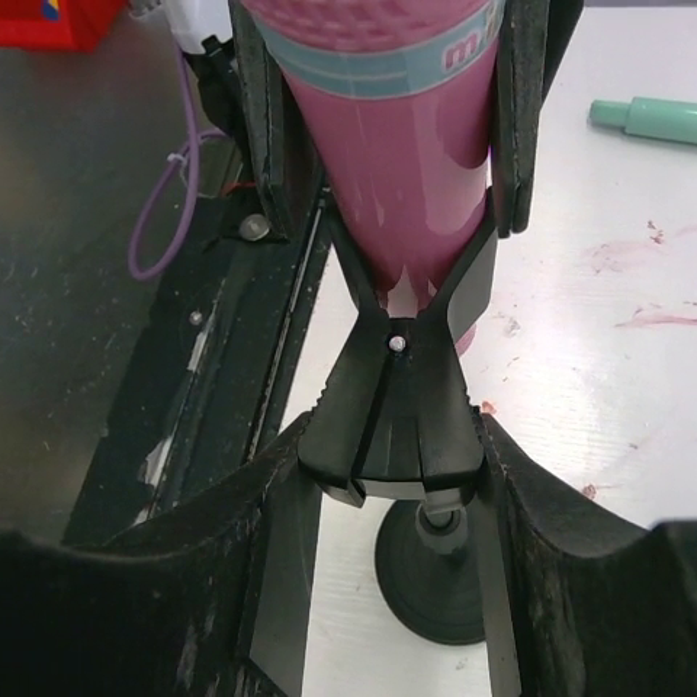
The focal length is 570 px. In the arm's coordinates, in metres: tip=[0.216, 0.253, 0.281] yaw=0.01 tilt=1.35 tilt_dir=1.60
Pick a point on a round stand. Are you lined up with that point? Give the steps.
Round stand: at (426, 562)
Where the gripper would land if it went straight down: (398, 426)
Error right in the picture ≈ -0.018 m (as if seen from straight overhead; perspective puts the point's pixel right of the landing spot)
Error up in the picture ≈ -0.002 m
Picture right, in the arm's axes = (cos(yaw), sin(yaw)) = (cos(0.01), sin(0.01)) = (1.000, 0.010)
Picture up, in the arm's axes = (-sin(yaw), cos(yaw)) = (-0.010, 1.000)
Move = error right · picture right + error up · picture up = -0.018 · (1.000, 0.010) + (-0.002) · (-0.010, 1.000) = (-0.018, -0.002) m
Target = tip + move = (0.216, 0.253) + (-0.018, -0.002) = (0.198, 0.251) m
Length of the move = √((-0.018)² + (-0.002)²) = 0.018 m
Lined up (within 0.02 m)? 0.018 < 0.02, so yes
